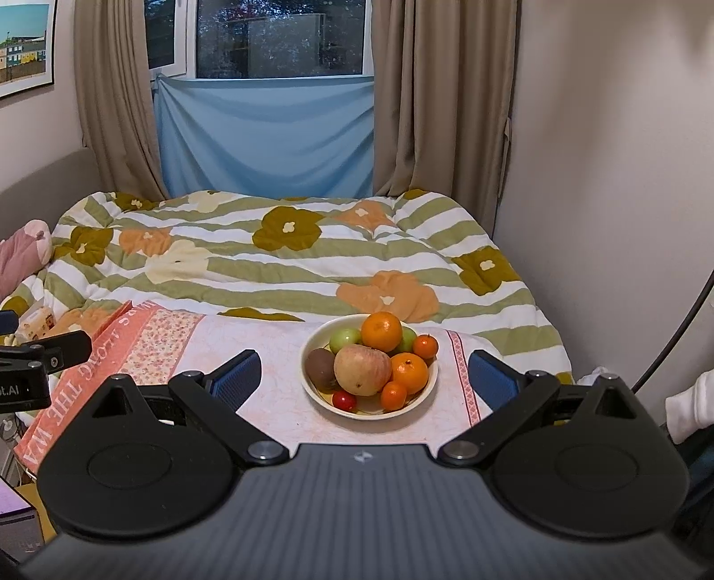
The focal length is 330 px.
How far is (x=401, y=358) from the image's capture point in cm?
43.4

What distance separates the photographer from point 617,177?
71.3 cm

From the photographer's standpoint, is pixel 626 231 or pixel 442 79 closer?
pixel 626 231

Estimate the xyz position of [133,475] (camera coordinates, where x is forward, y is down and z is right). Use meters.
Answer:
(0.041, 0.035, -0.041)

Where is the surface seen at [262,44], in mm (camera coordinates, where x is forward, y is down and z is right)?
(1255, -1108, -472)

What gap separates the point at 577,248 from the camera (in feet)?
3.080

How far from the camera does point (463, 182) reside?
1.474 meters

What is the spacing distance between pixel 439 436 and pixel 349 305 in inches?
20.39

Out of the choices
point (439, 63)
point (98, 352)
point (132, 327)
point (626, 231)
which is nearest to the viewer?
point (98, 352)

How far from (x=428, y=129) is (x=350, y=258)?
0.666 meters

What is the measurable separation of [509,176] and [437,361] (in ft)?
4.034

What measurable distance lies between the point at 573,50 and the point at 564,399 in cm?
124.8

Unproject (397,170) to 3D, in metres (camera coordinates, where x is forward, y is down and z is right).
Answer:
(1.343, -0.445, 0.149)

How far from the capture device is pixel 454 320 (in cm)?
83.8

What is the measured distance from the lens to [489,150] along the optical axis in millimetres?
1377

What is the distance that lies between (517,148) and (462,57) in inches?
18.35

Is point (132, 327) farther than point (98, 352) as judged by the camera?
Yes

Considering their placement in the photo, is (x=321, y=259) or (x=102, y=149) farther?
(x=102, y=149)

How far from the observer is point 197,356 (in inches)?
18.76

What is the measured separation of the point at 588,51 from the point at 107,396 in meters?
1.265

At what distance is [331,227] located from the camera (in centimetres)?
109.9

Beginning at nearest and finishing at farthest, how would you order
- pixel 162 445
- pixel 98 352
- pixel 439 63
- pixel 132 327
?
pixel 162 445, pixel 98 352, pixel 132 327, pixel 439 63

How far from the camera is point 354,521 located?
0.040m
